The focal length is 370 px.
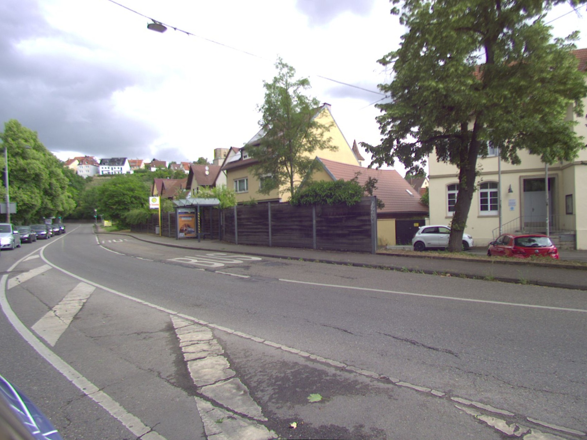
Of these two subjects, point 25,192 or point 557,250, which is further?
point 25,192

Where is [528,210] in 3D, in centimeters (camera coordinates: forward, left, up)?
(2274, -1507, 60)

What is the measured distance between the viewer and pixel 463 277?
28.4 feet

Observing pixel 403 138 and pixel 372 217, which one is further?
pixel 403 138

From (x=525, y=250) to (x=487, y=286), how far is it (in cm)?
690

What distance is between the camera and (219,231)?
924 inches

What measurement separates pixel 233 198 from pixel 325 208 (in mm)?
11960

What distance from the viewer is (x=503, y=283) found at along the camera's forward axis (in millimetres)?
7745

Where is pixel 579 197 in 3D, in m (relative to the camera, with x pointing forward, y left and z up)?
(18.91, -15.31, 1.16)

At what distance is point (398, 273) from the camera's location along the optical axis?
9.66 metres

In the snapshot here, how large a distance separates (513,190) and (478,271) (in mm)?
16713

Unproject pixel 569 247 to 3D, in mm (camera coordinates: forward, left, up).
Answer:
(19163, -14981, -1442)

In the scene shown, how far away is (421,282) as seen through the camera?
27.6 ft

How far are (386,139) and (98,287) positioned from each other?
11363 millimetres

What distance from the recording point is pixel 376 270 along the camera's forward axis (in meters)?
10.3

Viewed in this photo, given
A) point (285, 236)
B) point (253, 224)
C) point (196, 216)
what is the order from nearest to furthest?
point (285, 236) → point (253, 224) → point (196, 216)

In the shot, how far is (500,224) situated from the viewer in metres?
20.3

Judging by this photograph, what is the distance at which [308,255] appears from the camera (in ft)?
45.1

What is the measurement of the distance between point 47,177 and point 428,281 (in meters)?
59.2

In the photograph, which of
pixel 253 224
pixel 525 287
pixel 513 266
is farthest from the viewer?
pixel 253 224

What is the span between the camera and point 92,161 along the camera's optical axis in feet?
119

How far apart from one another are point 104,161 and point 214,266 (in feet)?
96.5

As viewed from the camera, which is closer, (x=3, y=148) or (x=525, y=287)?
(x=525, y=287)
